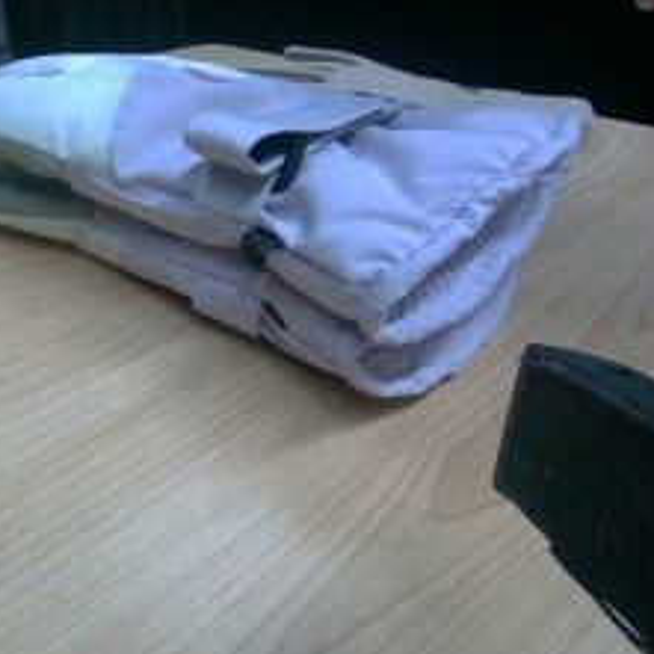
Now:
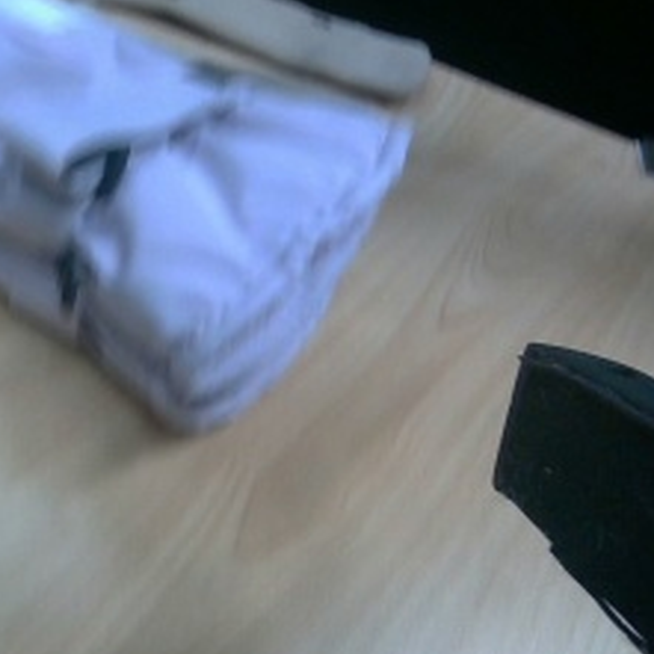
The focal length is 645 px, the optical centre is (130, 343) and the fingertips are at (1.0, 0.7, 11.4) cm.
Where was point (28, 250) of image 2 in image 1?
[213, 241]
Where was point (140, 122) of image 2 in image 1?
[315, 123]
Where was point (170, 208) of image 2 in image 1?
[348, 185]
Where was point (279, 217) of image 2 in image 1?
[454, 182]
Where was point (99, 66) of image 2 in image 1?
[273, 97]
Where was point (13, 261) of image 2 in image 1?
[196, 266]
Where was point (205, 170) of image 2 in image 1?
[378, 157]
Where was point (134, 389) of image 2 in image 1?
[317, 361]
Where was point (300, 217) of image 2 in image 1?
[474, 181]
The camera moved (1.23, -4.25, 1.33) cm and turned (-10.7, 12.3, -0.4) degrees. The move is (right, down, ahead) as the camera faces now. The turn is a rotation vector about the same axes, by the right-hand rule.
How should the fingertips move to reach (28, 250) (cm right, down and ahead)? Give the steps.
Same point in image 1: (213, 241)
Lens distortion: small
Corrected for the turn = (213, 241) rotated by (10.7, -12.3, 0.4) degrees = (75, 113)
Parallax in y = 113 − 250 = -137 px
Pixels from centre = 113 − 343 = -230 px
Depth = (focal length × move down − pixels from centre × move ahead) / parallax = (645 × (-4.25) − (-230) × 1.33) / (-137) = (-2741.25 − (-305.9)) / (-137) = -2435.35 / (-137) = 17.8 cm
Right of the camera = (x − centre x) × depth / focal length = (28 − 130) × 17.8 / 645 = -2.8 cm
Down from the camera = (y − centre y) × depth / focal length = (250 − 343) × 17.8 / 645 = -2.6 cm
Offset = (right, down, depth) − fingertips = (-2.8, -2.6, 17.8) − (1.0, 0.7, 11.4) = (-3.8, -3.3, 6.4) cm
Between the fingers? no
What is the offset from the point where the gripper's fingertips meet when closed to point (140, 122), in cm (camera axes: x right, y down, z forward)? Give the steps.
Same point in image 1: (315, 123)
Lens distortion: small
Corrected for the turn = (315, 123) rotated by (10.7, -12.3, 0.4) degrees = (183, -10)
Parallax in y = -10 − 122 = -132 px
Pixels from centre = -10 − 343 = -353 px
Depth = (focal length × move down − pixels from centre × move ahead) / parallax = (645 × (-4.25) − (-353) × 1.33) / (-132) = (-2741.25 − (-469.49)) / (-132) = -2271.76 / (-132) = 17.2 cm
Right of the camera = (x − centre x) × depth / focal length = (140 − 130) × 17.2 / 645 = 0.3 cm
Down from the camera = (y − centre y) × depth / focal length = (122 − 343) × 17.2 / 645 = -5.9 cm
Offset = (right, down, depth) − fingertips = (0.3, -5.9, 17.2) − (1.0, 0.7, 11.4) = (-0.7, -6.6, 5.8) cm
Between the fingers? no
